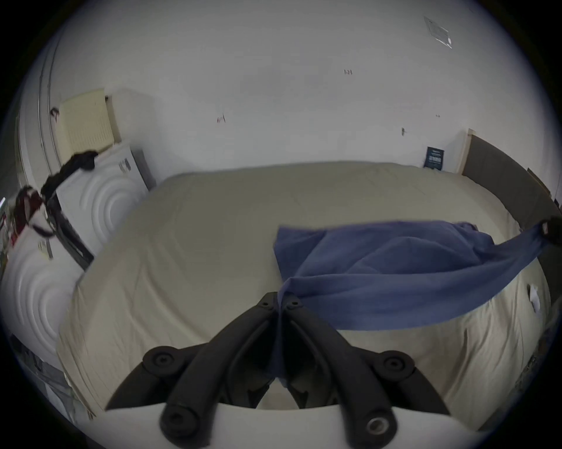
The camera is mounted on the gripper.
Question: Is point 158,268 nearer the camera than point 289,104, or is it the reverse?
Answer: Point 158,268 is in front.

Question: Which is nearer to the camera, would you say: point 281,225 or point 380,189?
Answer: Pretty sure it's point 281,225.

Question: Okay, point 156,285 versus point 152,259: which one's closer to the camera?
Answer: Point 156,285 is closer.

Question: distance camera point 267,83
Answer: The camera is 57.9 cm from point 267,83.

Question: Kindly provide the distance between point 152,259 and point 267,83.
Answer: Approximately 82.8 cm.

